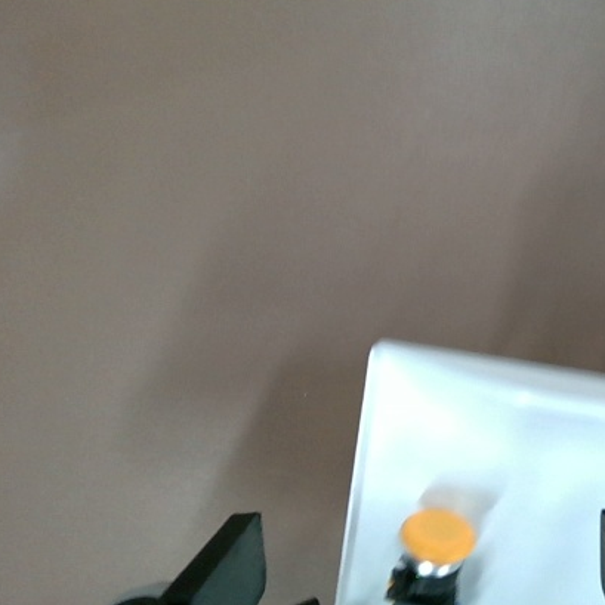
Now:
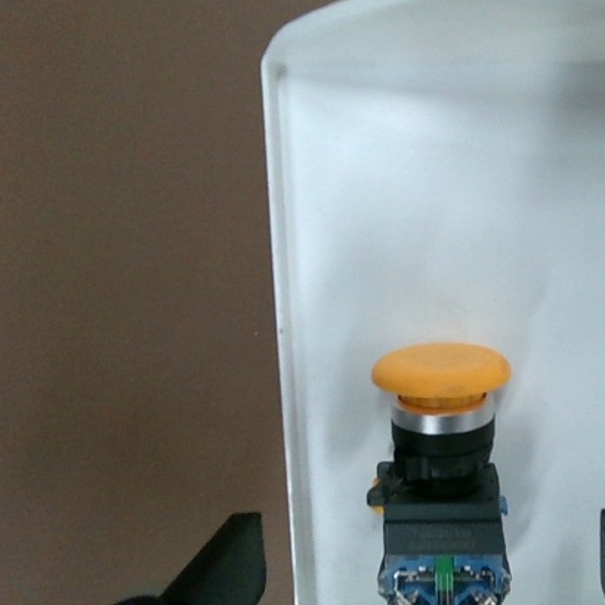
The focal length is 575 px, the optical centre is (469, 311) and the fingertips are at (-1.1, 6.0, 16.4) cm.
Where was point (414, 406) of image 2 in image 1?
[420, 556]
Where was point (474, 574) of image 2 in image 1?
out of view
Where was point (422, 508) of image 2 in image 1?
out of view
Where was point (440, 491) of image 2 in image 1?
[424, 600]
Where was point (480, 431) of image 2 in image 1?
[451, 574]
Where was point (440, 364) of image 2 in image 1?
[437, 538]
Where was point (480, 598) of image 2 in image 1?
out of view
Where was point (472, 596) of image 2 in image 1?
out of view
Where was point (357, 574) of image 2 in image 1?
out of view
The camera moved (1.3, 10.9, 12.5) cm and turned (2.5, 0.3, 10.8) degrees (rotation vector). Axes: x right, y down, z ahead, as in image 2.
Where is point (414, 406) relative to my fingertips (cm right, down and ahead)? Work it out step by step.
Same point in image 1: (420, 556)
Lens distortion: small
Corrected for the turn = (420, 556) rotated by (-2.5, -0.3, -10.8) degrees = (466, 591)
Parallax in y = 591 - 406 = 185 px
Pixels from centre = 591 - 311 = 280 px
Depth = (focal length * move down - pixels from centre * move ahead) / parallax = (575 * 10.9 - 280 * 12.5) / 185 = (6267.5 - 3500) / 185 = 2767.5 / 185 = 15.0 cm
Right of the camera = (x - centre x) * depth / focal length = (414 - 469) * 15.0 / 575 = -1.4 cm
Down from the camera = (y - centre y) * depth / focal length = (406 - 311) * 15.0 / 575 = 2.5 cm
From the fingertips = (right, down, depth) - fingertips = (-1.4, 2.5, 15.0) - (-1.1, 6.0, 16.4) = (-0.3, -3.5, -1.4) cm
Would the fingertips close on that exact spot? no
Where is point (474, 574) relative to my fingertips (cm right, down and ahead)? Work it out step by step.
Same point in image 1: out of view, so can't triangulate
Depth ~ 14.9 cm
Right of the camera = (x - centre x) * depth / focal length = (474 - 469) * 14.9 / 575 = 0.1 cm
Down from the camera = (y - centre y) * depth / focal length = (574 - 311) * 14.9 / 575 = 6.8 cm
From the fingertips = (right, down, depth) - fingertips = (0.1, 6.8, 14.9) - (-1.1, 6.0, 16.4) = (1.2, 0.8, -1.5) cm
Would the fingertips close on that exact spot? yes
